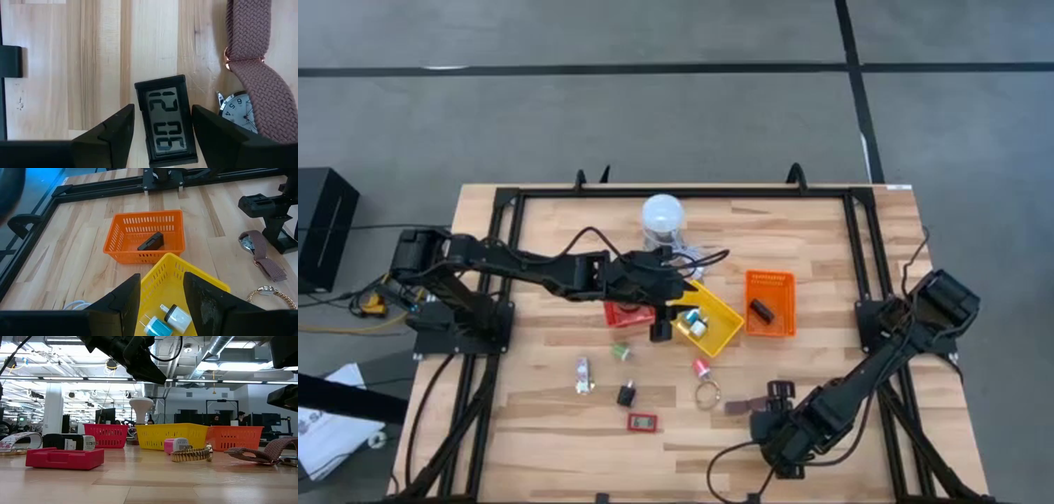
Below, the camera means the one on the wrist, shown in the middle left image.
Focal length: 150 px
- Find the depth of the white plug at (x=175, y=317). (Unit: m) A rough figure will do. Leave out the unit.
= 0.22
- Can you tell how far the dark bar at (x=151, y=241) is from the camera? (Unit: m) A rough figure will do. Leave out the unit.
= 0.32
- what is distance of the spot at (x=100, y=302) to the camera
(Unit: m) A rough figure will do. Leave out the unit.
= 0.06
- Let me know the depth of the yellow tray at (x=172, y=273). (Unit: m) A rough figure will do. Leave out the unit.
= 0.29
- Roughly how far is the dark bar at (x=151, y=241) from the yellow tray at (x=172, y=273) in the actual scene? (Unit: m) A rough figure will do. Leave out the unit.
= 0.08
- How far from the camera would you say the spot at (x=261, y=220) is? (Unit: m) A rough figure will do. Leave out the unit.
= 0.35
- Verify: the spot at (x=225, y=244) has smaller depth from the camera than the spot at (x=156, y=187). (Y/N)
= Y.
